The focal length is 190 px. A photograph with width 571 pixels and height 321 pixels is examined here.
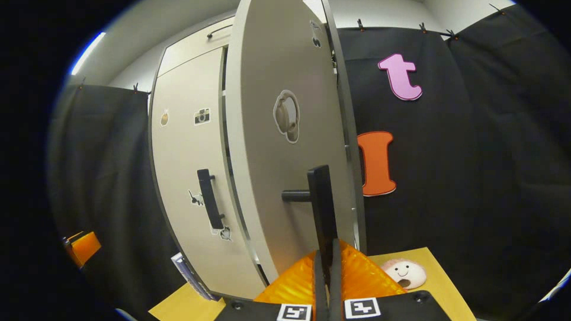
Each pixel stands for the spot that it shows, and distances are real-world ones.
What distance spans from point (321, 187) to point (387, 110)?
68.5 centimetres

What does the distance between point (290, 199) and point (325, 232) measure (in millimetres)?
32

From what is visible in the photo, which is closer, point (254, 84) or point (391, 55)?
point (254, 84)

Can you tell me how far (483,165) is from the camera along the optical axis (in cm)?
50.0

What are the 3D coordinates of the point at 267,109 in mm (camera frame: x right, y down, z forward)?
(-12, -34, 109)

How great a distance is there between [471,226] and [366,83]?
0.910 m

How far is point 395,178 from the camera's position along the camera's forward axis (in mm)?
640

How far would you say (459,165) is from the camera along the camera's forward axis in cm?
54.7

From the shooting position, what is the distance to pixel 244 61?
0.092 meters

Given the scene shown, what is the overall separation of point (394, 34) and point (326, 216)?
38.41 inches

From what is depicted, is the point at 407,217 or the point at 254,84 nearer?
the point at 254,84

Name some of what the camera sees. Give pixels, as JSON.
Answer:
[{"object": "round face toy", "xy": [405, 272]}]

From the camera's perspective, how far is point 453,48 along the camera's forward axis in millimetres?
499

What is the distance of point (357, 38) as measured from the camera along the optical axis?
645mm

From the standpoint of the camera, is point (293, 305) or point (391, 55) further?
point (391, 55)

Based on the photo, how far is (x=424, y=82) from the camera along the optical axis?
57.6 cm

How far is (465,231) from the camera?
52.9cm

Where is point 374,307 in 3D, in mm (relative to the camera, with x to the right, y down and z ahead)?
(30, 64, 45)
